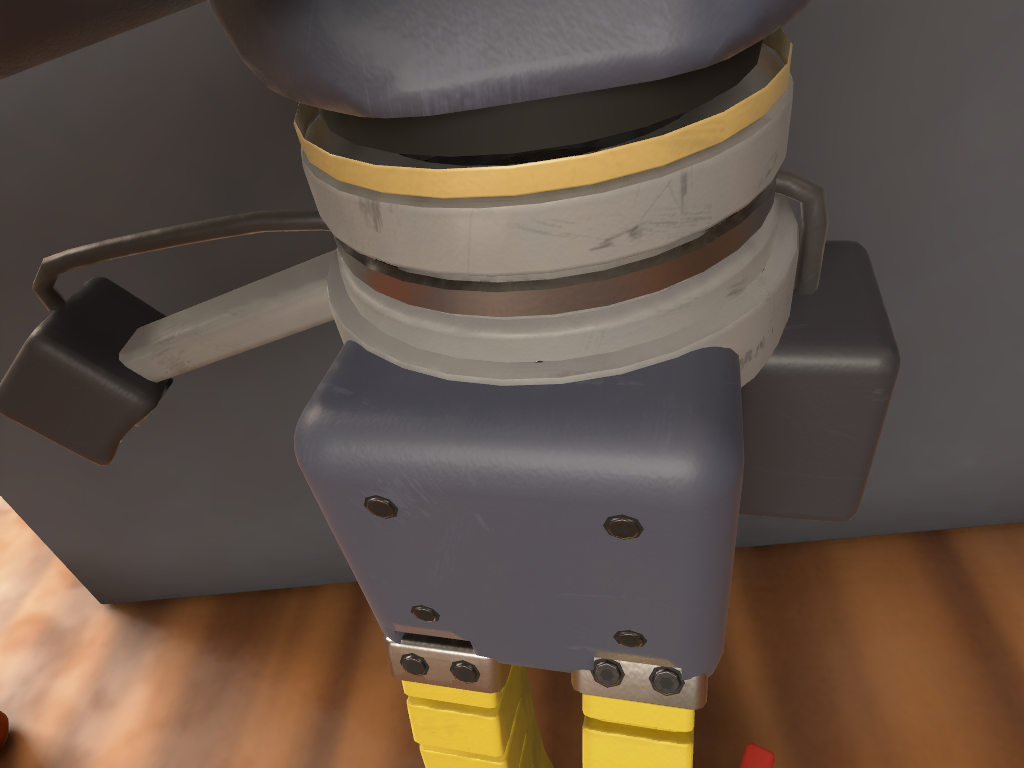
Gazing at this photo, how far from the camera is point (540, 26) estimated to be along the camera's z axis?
0.205ft

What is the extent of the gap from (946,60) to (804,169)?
0.123 feet

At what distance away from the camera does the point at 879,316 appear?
9.5cm

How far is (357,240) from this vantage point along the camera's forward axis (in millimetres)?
80

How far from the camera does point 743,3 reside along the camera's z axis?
0.062 m

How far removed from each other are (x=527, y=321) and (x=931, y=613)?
236mm

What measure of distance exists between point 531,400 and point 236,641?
26.1 cm

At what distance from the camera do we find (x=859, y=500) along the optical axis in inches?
4.24

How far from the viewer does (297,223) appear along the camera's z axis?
107 millimetres

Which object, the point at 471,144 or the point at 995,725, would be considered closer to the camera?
the point at 471,144

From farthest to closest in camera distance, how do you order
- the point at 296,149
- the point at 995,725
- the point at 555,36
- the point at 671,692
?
the point at 995,725
the point at 296,149
the point at 671,692
the point at 555,36

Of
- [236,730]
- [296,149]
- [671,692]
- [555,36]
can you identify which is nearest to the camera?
[555,36]

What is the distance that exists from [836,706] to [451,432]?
0.690ft

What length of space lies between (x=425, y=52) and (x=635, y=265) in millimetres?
30

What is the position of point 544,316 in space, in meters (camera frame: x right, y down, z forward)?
(0.004, -0.008, 0.079)

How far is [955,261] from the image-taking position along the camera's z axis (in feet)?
0.642

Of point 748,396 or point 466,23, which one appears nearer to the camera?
point 466,23

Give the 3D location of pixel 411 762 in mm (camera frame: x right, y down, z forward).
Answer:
(-34, 129, 235)

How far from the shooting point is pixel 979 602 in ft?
0.796

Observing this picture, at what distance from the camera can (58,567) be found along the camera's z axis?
33.9 cm

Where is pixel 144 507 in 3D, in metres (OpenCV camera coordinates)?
(-0.144, 0.048, 0.271)

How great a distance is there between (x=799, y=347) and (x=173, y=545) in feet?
0.893

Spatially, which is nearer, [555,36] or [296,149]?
[555,36]
